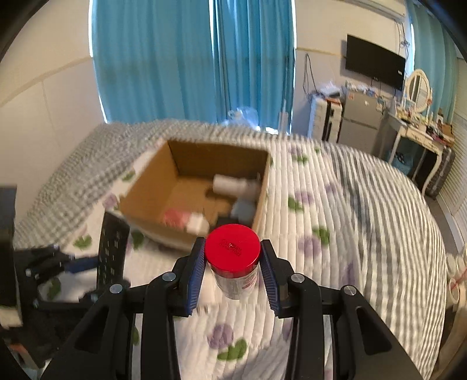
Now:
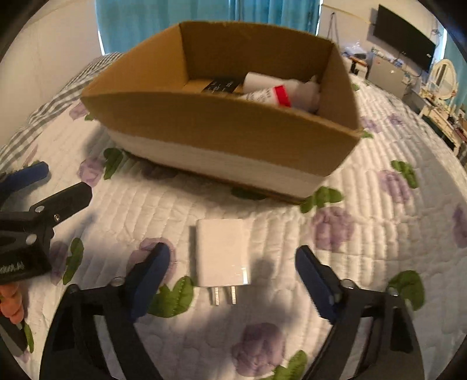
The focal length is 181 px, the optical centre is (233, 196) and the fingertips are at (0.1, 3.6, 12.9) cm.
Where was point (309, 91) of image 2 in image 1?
[253, 186]
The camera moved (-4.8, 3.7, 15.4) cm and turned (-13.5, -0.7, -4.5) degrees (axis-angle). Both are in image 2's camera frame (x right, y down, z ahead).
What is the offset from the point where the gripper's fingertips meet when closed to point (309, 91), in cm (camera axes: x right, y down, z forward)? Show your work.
In image 1: (253, 186)
Lens distortion: too large to triangulate
Estimated depth ≈ 17.8 cm
Right of the camera ≈ 9.3 cm
Down from the camera ≈ -12.8 cm
Offset = (right, down, depth) - fingertips = (9.3, -12.8, 17.8) - (0.1, 3.6, 12.9) = (9.2, -16.4, 4.9) cm
Would the fingertips close on that exact spot? no
